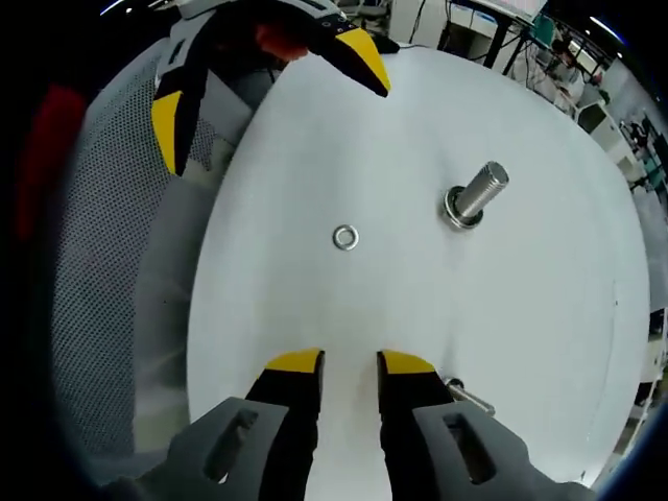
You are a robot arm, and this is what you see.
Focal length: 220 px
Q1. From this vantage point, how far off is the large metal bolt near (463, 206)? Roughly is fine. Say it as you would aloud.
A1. Six inches.

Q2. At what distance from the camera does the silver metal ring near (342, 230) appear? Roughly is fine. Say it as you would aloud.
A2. Six inches.

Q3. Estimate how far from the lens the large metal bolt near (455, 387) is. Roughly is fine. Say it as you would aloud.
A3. Five inches.

